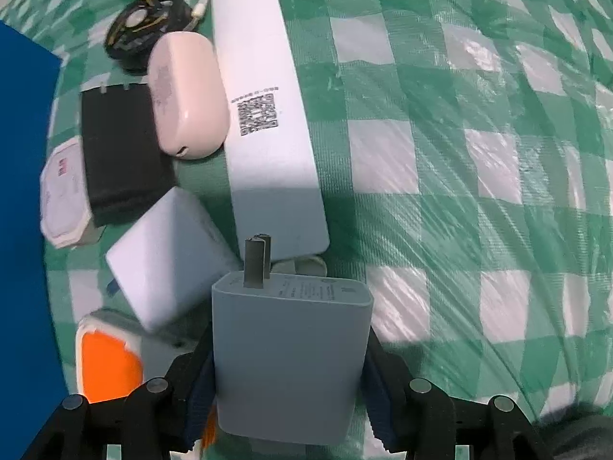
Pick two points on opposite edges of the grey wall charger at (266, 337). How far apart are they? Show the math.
True size ≈ 5.1 cm
Opposite edges: (212, 328), (365, 354)
Apparent size = sqrt((365 - 212)^2 + (354 - 328)^2) = 155 px
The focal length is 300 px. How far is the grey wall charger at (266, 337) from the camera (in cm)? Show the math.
Distance from the camera = focal length * true size / apparent size = 300 * 5.1 / 155 = 9.9 cm
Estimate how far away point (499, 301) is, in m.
0.11
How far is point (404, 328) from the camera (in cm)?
12.4
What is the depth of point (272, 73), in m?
0.12
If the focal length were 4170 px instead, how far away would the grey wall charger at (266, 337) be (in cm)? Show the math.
Distance from the camera = focal length * true size / apparent size = 4170 * 5.1 / 155 = 137.2 cm
